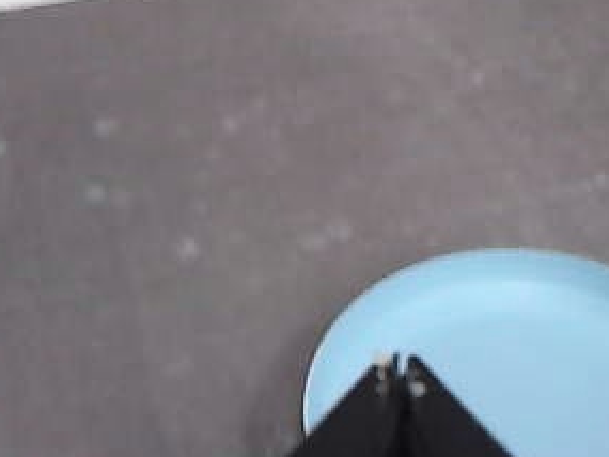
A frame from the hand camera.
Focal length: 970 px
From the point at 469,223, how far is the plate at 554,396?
0.140m
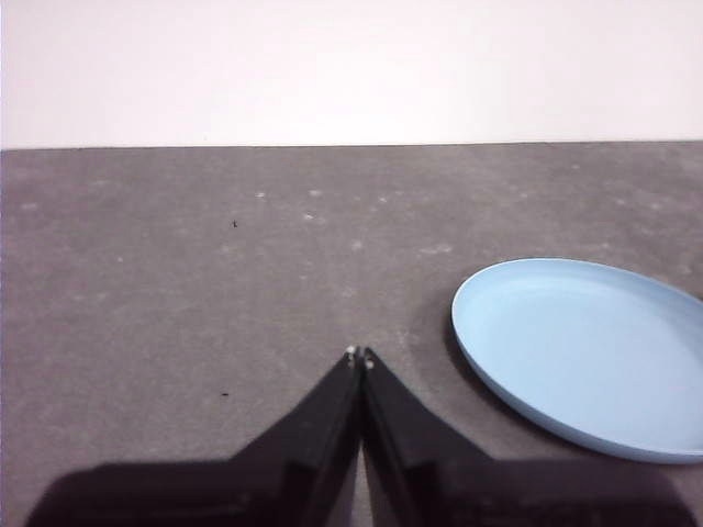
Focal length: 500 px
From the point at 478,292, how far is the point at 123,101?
0.570m
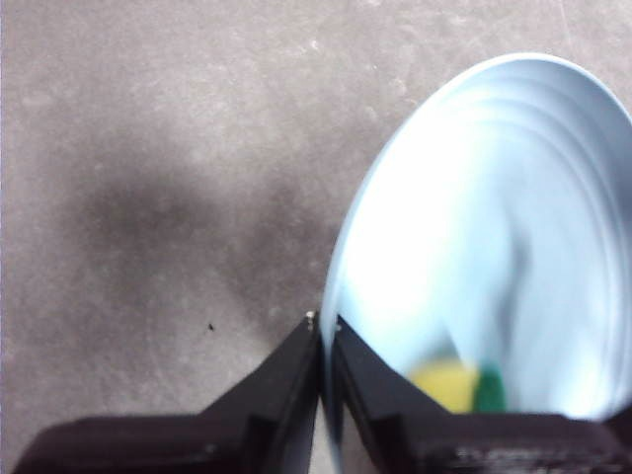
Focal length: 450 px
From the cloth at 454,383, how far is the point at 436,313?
0.027m
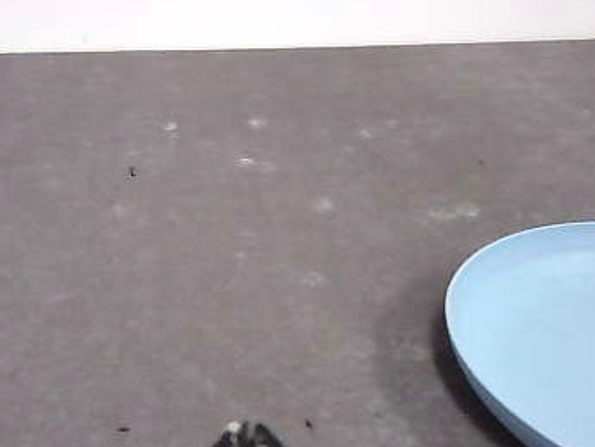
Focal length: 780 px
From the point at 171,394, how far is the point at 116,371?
0.028m
